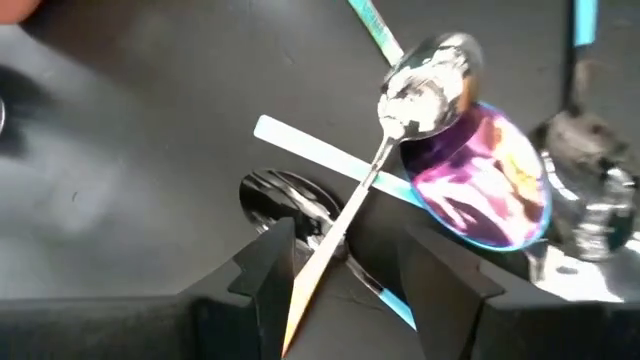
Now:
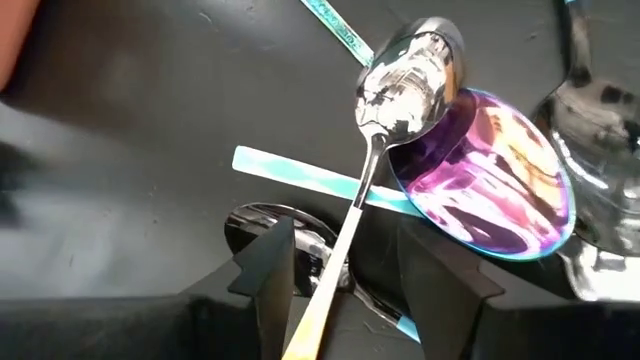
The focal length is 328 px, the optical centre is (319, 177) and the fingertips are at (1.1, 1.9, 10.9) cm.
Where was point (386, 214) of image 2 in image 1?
[388, 199]
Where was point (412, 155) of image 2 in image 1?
[420, 150]
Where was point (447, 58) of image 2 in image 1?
[465, 72]
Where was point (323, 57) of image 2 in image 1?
[351, 47]
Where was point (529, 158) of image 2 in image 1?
[520, 168]
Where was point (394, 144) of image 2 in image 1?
[407, 138]
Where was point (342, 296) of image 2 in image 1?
[334, 264]
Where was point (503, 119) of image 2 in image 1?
[504, 132]
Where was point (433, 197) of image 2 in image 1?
[434, 187]
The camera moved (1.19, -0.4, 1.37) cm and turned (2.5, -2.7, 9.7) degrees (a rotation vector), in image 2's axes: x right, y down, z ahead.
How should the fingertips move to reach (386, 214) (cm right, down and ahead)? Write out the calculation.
Same point in image 1: (388, 199)
Lens distortion: small
Corrected for the turn = (388, 199) rotated by (-2.5, 2.7, -9.7) degrees = (408, 200)
Parallax in x = 408 - 386 = 22 px
Pixels from centre = 408 - 319 = 89 px
Depth = (focal length × move right - pixels from centre × move ahead) / parallax = (328 × 1.19 - 89 × 1.37) / 22 = (390.32 - 121.93) / 22 = 268.39 / 22 = 12.2 cm
Right of the camera = (x - centre x) × depth / focal length = (386 - 319) × 12.2 / 328 = 2.5 cm
Down from the camera = (y - centre y) × depth / focal length = (214 - 177) × 12.2 / 328 = 1.4 cm
Offset = (right, down, depth) - fingertips = (2.5, 1.4, 12.2) - (1.1, 1.9, 10.9) = (1.4, -0.5, 1.3) cm
Would closing now pinch that exact spot? maybe
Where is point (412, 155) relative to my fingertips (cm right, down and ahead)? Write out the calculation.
Same point in image 1: (420, 150)
Lens distortion: small
Corrected for the turn = (420, 150) rotated by (-2.5, 2.7, -9.7) degrees = (432, 146)
Parallax in x = 432 - 412 = 20 px
Pixels from centre = 432 - 319 = 113 px
Depth = (focal length × move right - pixels from centre × move ahead) / parallax = (328 × 1.19 - 113 × 1.37) / 20 = (390.32 - 154.81) / 20 = 235.51 / 20 = 11.8 cm
Right of the camera = (x - centre x) × depth / focal length = (412 - 319) × 11.8 / 328 = 3.3 cm
Down from the camera = (y - centre y) × depth / focal length = (155 - 177) × 11.8 / 328 = -0.8 cm
Offset = (right, down, depth) - fingertips = (3.3, -0.8, 11.8) - (1.1, 1.9, 10.9) = (2.2, -2.7, 0.9) cm
Would closing now pinch that exact spot? no
